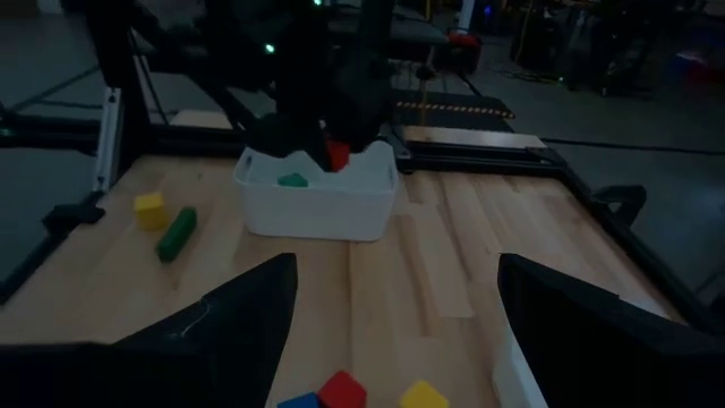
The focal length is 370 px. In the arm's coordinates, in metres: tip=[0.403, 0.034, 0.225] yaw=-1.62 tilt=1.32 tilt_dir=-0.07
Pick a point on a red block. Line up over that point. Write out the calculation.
Red block: pixel (338, 155)
Spot straight below the gripper: below the picture
Error right in the picture ≈ -0.036 m
Error up in the picture ≈ 0.327 m
Picture right, in the arm's axes = (cos(yaw), sin(yaw)) = (cos(-1.62), sin(-1.62)) = (-0.049, -0.999)
Picture up, in the arm's axes = (-sin(yaw), cos(yaw)) = (0.999, -0.049)
Move = error right * picture right + error up * picture up = -0.036 * (-0.049, -0.999) + 0.327 * (0.999, -0.049) = (0.328, 0.020) m
Target = tip + move = (0.403, 0.034) + (0.328, 0.020) = (0.731, 0.054) m
Distance to move = sqrt(0.328^2 + 0.020^2) = 0.329 m
Lined up to begin with (within 0.02 m)? 0.329 >= 0.02, so no
